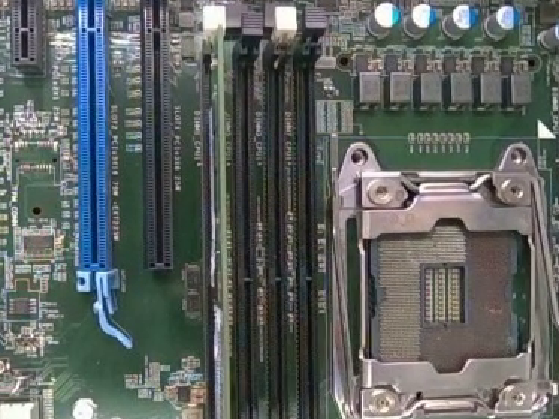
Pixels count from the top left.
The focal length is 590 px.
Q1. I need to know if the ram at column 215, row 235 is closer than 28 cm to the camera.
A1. yes

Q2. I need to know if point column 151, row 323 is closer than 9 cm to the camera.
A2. no

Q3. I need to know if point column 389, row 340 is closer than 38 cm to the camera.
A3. yes

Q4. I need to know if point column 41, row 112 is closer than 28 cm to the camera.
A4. yes

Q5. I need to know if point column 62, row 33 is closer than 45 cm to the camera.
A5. yes

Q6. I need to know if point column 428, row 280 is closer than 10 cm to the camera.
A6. no

